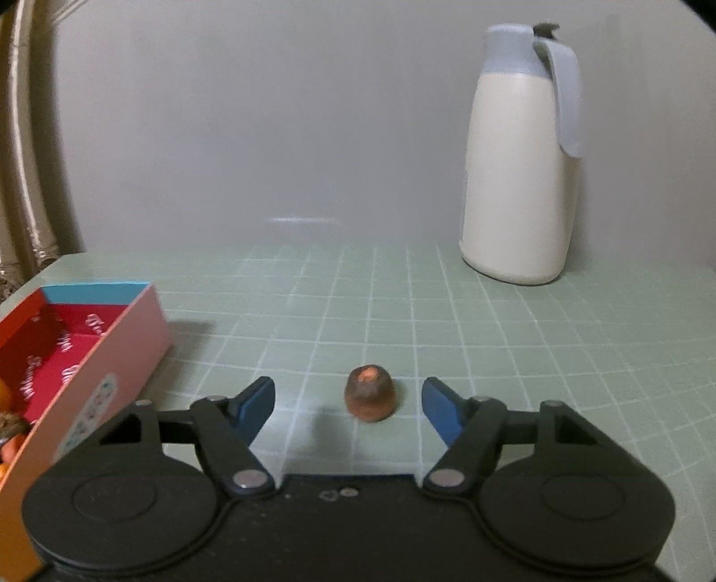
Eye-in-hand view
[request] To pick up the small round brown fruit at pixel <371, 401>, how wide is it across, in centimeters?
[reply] 3.0 centimeters
